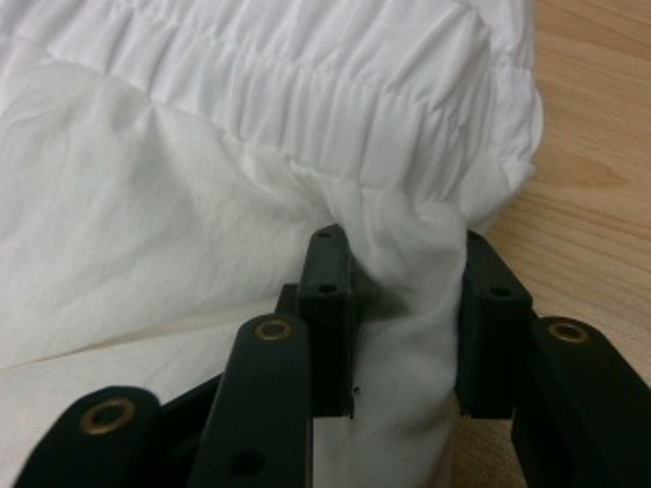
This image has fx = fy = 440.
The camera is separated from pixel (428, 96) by eleven centimetres.
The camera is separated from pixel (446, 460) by eight centimetres.
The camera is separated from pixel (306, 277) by eight centimetres.
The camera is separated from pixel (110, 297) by ten centimetres.
